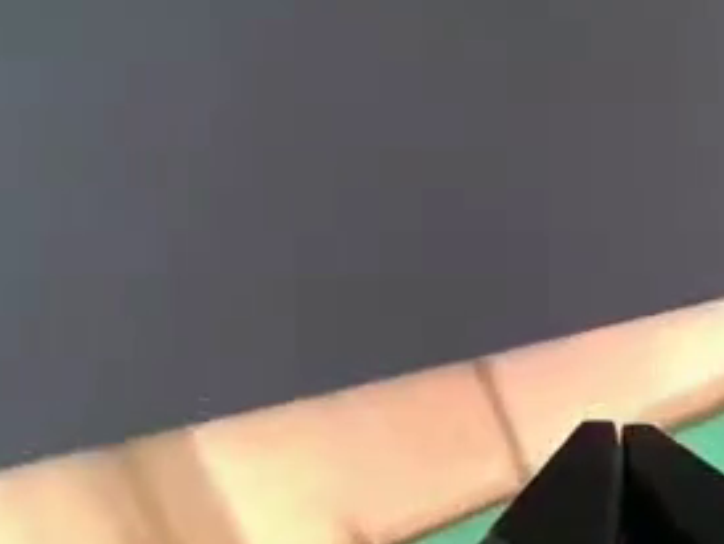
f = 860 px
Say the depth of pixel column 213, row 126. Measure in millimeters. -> 130 millimeters
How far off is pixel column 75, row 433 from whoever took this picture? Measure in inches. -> 5.3 inches
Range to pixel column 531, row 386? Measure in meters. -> 0.130 meters
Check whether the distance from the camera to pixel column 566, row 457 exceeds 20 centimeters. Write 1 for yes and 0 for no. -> 0
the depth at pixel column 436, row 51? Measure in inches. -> 5.0 inches
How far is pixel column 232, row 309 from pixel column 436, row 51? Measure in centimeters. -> 4.8 centimeters
